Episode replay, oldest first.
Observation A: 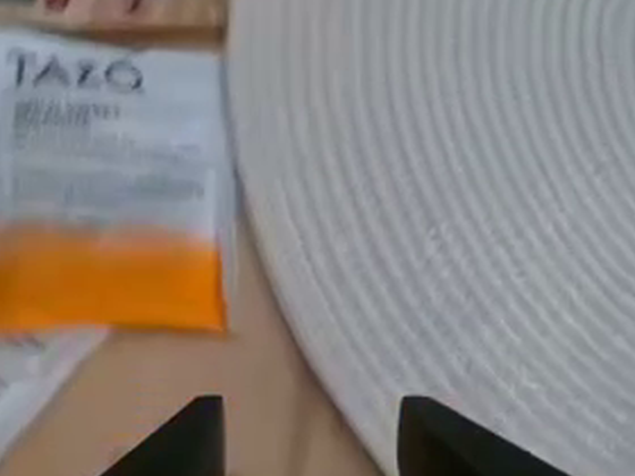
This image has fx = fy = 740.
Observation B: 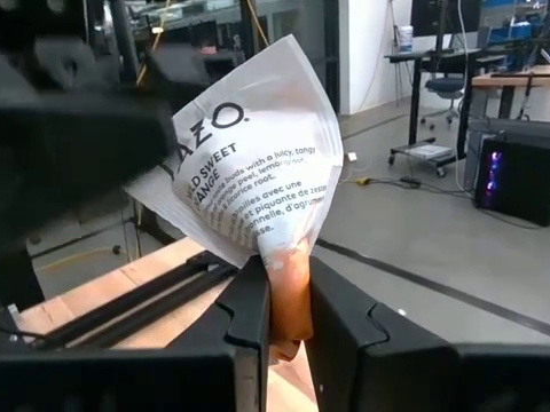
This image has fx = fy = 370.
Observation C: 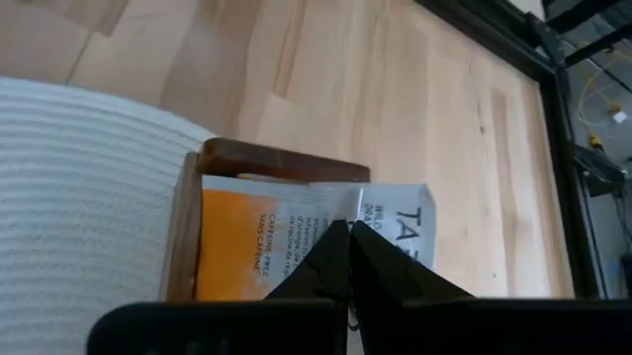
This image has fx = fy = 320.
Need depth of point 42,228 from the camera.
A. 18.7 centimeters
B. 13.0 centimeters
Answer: B.
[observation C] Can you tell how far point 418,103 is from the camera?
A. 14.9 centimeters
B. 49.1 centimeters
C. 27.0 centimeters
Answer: C.
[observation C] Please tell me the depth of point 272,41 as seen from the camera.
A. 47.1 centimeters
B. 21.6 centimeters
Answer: B.
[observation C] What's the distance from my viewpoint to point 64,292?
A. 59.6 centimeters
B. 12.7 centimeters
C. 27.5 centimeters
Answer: B.
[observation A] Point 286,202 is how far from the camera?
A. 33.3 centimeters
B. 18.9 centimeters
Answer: B.
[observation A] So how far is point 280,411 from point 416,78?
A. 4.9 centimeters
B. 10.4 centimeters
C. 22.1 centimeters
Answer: B.
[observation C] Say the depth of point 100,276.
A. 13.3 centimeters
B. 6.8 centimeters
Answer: A.
